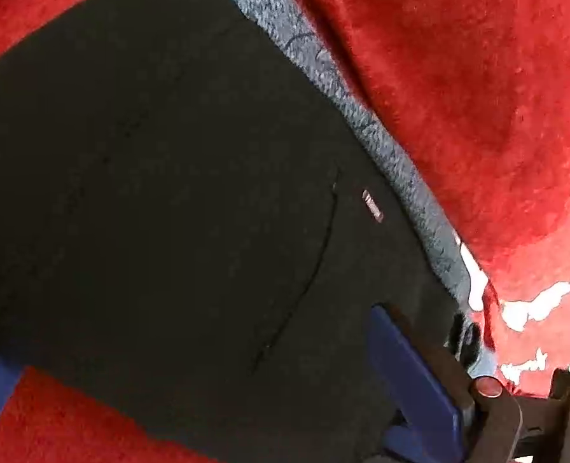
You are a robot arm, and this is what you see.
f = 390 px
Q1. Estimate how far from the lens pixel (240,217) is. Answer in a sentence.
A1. The depth is 5.4 inches.

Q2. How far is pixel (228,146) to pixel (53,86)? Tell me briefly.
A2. About 2.5 inches, straight-line.

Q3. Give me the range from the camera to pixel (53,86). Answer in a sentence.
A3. I'd say 3.7 inches.

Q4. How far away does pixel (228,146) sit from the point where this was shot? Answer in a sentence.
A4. The depth is 5.4 inches.

